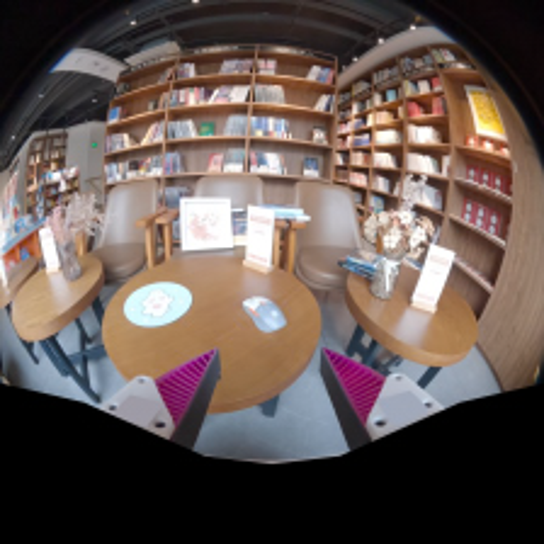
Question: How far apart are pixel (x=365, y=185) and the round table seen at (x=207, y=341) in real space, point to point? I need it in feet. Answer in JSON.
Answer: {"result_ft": 11.4}

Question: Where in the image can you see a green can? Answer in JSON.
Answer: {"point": null}

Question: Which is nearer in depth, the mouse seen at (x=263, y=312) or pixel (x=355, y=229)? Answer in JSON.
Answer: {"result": "mouse seen at (x=263, y=312)"}

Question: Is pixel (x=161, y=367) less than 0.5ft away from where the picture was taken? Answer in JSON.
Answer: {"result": false}

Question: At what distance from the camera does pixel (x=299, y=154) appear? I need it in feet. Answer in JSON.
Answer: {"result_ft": 6.9}

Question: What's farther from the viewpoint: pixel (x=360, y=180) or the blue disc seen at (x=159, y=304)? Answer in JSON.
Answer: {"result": "pixel (x=360, y=180)"}

